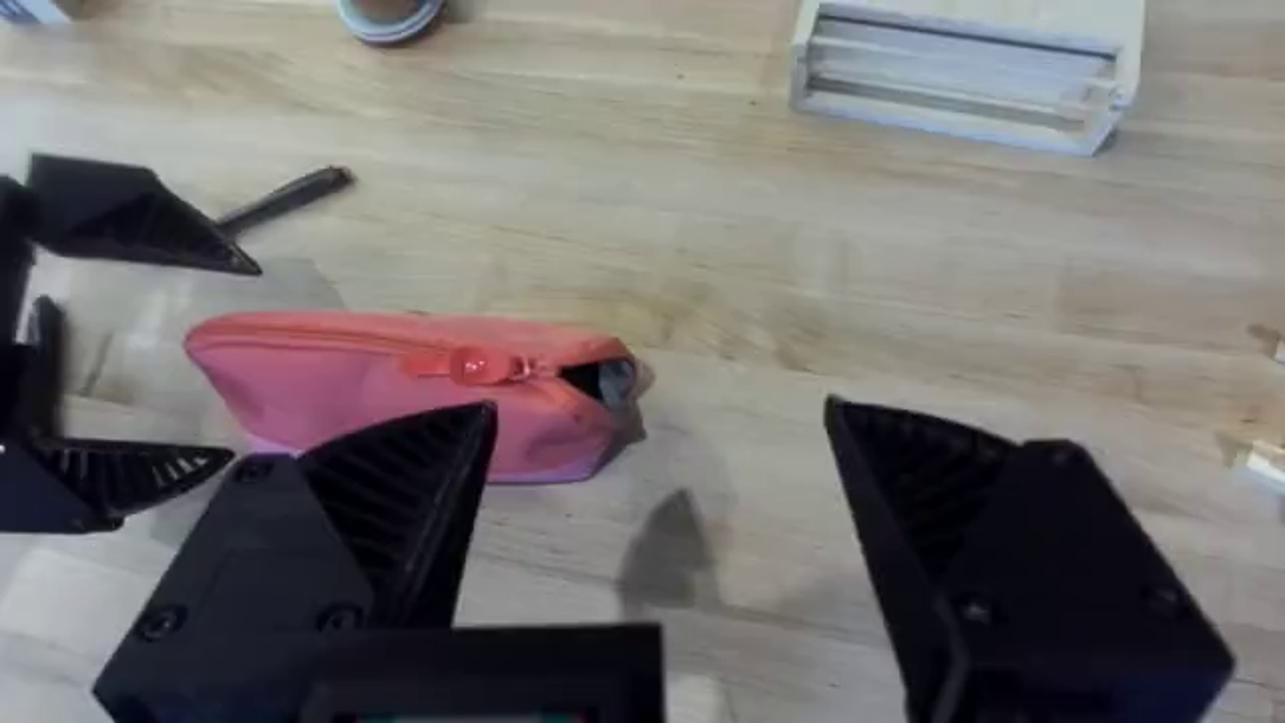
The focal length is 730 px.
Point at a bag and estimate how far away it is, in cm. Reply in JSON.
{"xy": [318, 372], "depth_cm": 36.2}
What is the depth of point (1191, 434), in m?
0.379
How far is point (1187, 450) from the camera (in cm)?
37.7
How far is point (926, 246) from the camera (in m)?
0.431
